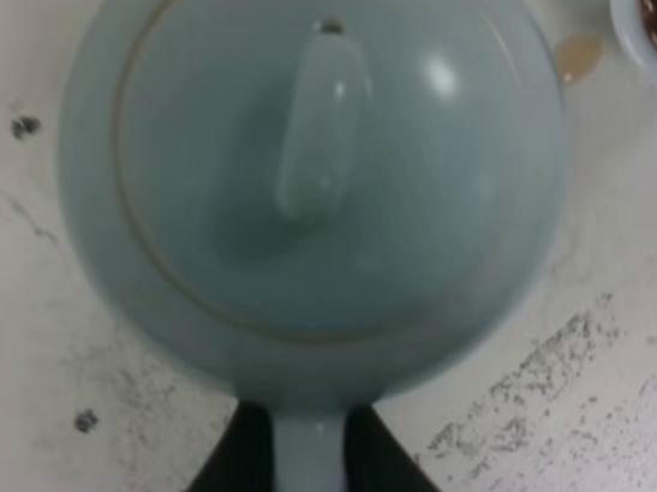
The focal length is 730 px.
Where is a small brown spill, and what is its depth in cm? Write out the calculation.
Pixel: (578, 54)
Endpoints: (576, 34), (582, 77)
Apparent span = sqrt((582 - 576)^2 + (77 - 34)^2) = 43 px
True span: about 1.3 cm
Distance from the camera = focal length * true span / apparent span = 730 * 1.3 / 43 = 22.1 cm
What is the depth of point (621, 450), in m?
0.222
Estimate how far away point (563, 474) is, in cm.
22.7
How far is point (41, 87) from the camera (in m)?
0.264
